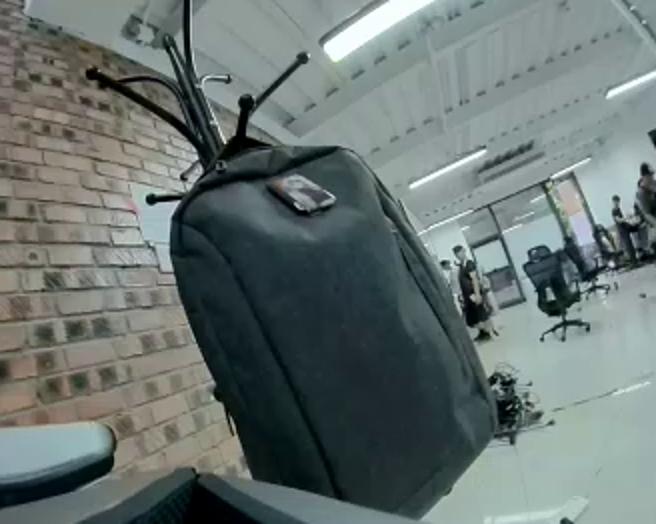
Q1. Which one's nearer, the small tag at (301, 197) or the surface at (79, 285)?
A1. The small tag at (301, 197).

Q2. I want to know how far the surface at (433, 289) is from the camera. Report lengths in centimetres. No need to be exact.
A2. About 35 centimeters.

Q3. Compute the depth of the surface at (159, 167) in camera coordinates. Report lengths in centimetres. No need to be exact.
A3. About 95 centimeters.

